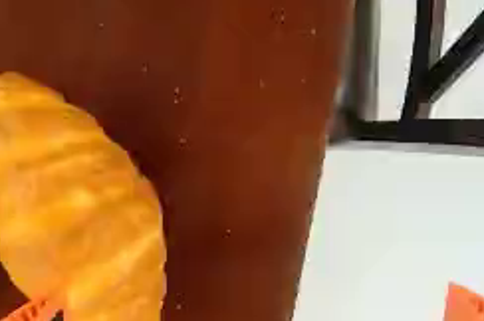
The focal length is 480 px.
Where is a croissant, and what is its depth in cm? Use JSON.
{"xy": [72, 207], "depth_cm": 18.6}
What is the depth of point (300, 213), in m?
0.255
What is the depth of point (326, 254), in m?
1.040
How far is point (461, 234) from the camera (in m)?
1.112
